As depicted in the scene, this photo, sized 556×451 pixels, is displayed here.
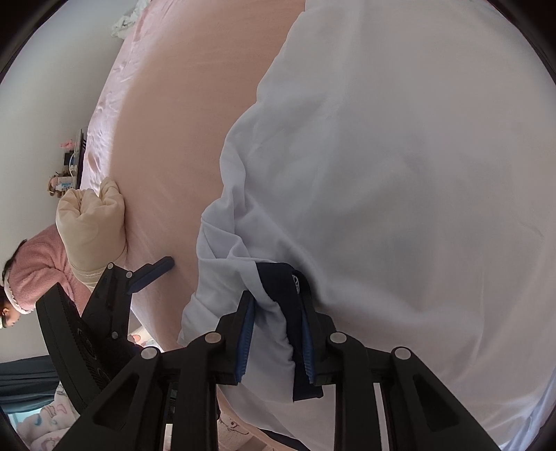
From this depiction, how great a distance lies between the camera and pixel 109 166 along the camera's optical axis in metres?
0.298

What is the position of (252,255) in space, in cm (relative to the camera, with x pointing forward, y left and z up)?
(13.2, 1.6, -0.9)

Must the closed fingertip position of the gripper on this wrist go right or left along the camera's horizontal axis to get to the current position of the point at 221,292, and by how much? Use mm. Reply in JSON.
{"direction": "left", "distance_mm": 36}

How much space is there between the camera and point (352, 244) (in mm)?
105

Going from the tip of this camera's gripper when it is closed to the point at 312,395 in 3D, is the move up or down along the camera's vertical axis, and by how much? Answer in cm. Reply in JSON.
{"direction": "down", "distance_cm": 5.5}

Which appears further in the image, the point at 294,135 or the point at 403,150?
the point at 294,135

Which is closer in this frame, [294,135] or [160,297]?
[294,135]

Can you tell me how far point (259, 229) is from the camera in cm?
12.8

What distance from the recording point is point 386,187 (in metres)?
0.092

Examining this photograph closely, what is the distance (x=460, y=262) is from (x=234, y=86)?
0.629 feet

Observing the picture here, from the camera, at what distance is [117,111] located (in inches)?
11.13

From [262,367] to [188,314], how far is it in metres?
0.069

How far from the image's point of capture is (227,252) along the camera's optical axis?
0.129m

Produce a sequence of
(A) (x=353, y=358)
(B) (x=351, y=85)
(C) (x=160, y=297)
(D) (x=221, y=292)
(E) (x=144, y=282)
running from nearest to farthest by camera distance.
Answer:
(A) (x=353, y=358) → (B) (x=351, y=85) → (D) (x=221, y=292) → (E) (x=144, y=282) → (C) (x=160, y=297)

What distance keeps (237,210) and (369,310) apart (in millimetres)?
97

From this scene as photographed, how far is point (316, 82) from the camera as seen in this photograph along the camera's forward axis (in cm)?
10.1

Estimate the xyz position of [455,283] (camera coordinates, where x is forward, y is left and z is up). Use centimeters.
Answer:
(7.7, -8.8, -2.1)

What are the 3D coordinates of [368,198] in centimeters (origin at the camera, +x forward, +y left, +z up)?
(9.8, -4.5, 2.1)

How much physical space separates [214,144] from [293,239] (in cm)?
9.8

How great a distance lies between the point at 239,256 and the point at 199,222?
0.060m

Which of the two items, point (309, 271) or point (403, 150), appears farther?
point (309, 271)

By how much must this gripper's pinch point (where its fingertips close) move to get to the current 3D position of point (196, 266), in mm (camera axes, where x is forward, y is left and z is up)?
(44, 70, 14)

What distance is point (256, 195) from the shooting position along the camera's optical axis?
0.130m

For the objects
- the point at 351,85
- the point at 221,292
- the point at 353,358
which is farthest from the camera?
the point at 221,292

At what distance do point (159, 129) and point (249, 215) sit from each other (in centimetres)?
17.4

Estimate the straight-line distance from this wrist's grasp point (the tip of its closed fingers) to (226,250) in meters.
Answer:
0.044

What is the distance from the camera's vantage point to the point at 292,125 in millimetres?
113
